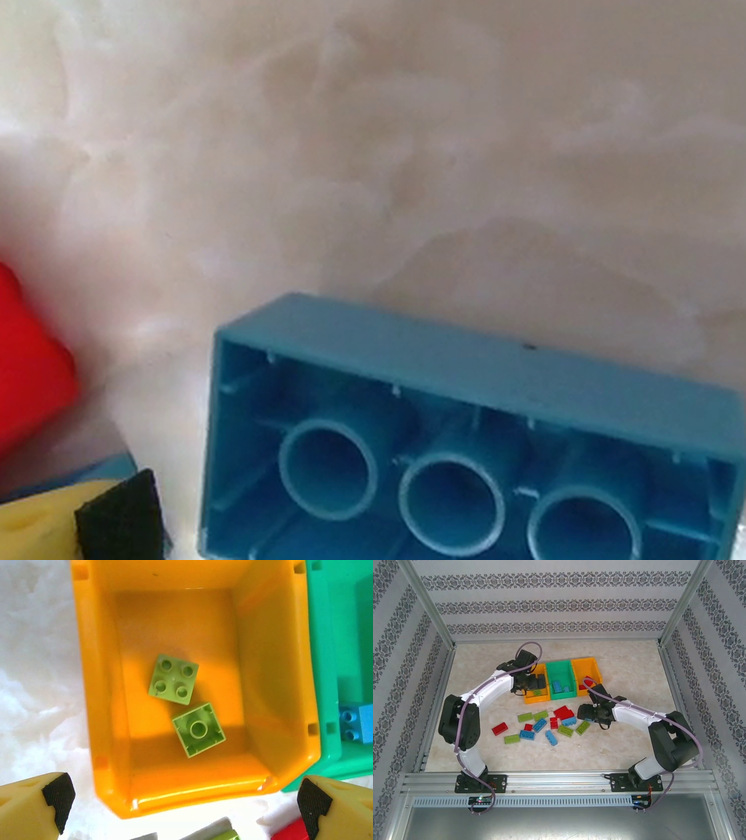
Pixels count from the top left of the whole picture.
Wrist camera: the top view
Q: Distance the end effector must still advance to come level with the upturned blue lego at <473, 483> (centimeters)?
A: 0.9cm.
